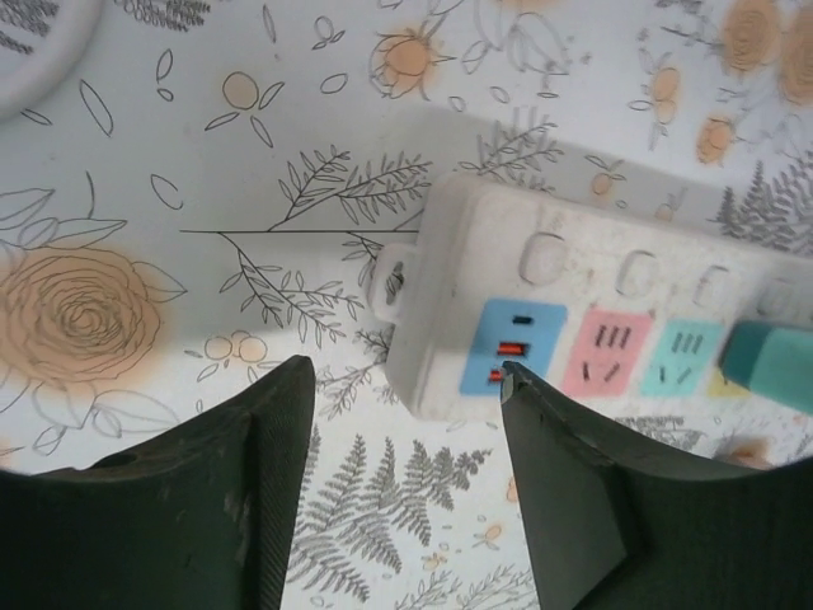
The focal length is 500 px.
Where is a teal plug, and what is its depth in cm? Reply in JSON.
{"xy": [766, 356], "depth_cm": 19.0}
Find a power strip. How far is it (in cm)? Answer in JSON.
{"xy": [619, 308], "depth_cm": 17.4}
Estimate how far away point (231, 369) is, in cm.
16.1
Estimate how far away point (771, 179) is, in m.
0.23
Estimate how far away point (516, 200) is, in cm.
14.2
